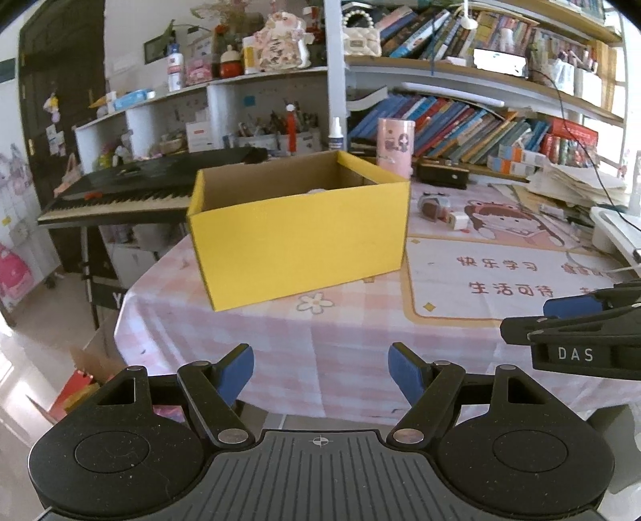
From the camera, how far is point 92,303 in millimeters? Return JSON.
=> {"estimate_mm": 1026}
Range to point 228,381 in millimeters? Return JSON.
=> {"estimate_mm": 103}
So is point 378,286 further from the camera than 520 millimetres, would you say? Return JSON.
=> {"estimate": false}
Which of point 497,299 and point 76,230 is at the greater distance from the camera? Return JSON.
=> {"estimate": "point 76,230"}
